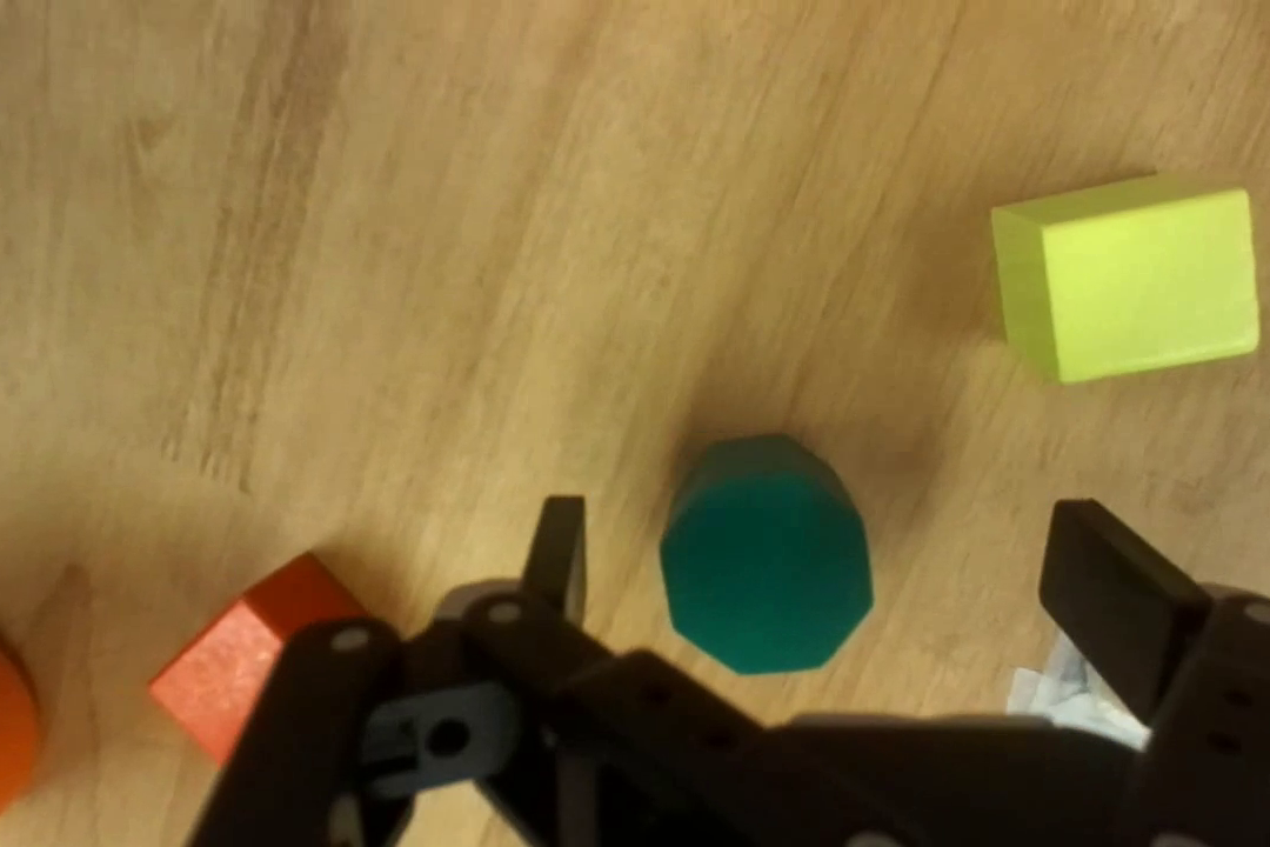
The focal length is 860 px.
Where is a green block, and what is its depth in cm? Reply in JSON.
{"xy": [768, 575], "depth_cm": 15.0}
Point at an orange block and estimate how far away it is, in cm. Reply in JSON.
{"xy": [232, 665], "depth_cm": 17.7}
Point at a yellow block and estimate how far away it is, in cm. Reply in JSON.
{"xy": [1151, 281], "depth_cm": 14.7}
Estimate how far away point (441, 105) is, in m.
0.181
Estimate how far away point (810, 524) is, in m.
0.148
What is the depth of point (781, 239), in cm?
18.0
